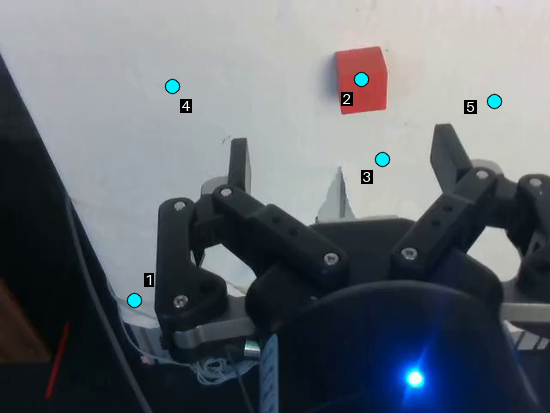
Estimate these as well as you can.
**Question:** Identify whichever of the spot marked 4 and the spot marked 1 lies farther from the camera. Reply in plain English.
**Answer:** The spot marked 1 is the farther one.

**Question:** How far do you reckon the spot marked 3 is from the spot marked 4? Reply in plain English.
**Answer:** Best guess: 28.2 centimeters.

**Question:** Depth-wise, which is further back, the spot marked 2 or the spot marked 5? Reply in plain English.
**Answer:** The spot marked 5, it's more distant.

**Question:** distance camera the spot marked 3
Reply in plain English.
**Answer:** The camera is 68.8 centimeters from the spot marked 3.

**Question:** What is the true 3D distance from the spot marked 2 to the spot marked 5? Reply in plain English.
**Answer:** Around 19.1 centimeters.

